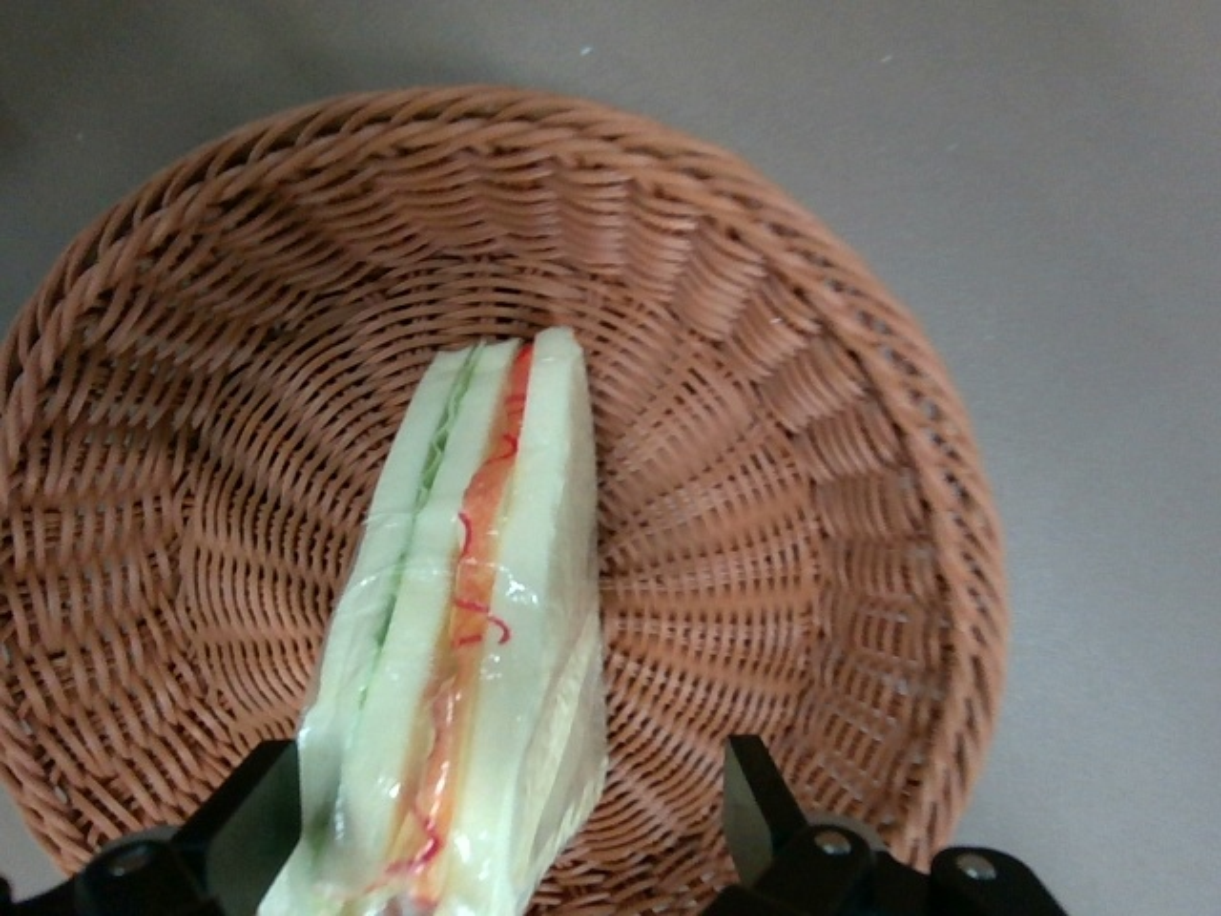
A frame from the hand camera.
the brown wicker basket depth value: 23.3 cm
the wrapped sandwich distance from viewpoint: 14.6 cm
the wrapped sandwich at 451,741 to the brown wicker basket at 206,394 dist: 15.1 cm
